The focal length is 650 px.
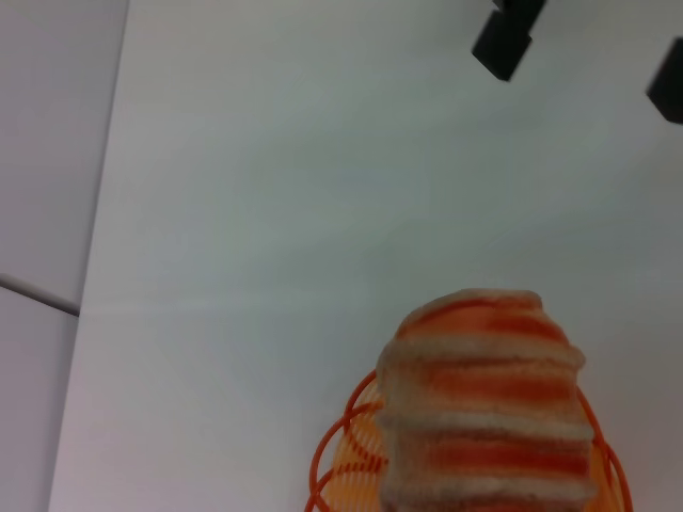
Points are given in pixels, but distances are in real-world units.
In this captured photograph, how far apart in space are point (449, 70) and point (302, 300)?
0.536ft

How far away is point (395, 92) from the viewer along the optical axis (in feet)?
1.32

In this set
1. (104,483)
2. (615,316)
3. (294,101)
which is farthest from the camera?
(294,101)

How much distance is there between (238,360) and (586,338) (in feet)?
0.62

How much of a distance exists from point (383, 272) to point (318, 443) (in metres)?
0.10

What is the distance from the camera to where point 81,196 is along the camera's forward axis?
0.45 m

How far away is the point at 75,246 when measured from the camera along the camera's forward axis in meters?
0.44

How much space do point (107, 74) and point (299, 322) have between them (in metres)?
0.27

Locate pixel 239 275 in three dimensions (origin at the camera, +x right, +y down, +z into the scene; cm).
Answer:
(-5.8, 1.0, 39.7)

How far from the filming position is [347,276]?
36.8 cm

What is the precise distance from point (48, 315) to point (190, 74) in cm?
19.9

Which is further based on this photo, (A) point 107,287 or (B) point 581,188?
(A) point 107,287

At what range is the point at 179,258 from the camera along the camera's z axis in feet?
1.38

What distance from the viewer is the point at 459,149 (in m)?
0.37

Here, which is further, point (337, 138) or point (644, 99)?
point (337, 138)

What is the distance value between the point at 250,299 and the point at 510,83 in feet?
0.64

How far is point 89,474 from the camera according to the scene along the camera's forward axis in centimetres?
38.7

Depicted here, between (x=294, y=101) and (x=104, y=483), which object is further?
(x=294, y=101)

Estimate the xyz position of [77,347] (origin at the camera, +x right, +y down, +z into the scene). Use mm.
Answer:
(-167, 57, 426)

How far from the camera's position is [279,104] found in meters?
0.44

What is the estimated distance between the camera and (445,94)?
15.25 inches

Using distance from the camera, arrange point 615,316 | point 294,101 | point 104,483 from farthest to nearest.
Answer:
point 294,101 > point 104,483 > point 615,316

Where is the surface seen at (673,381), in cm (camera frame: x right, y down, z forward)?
(14.8, 5.3, 28.7)
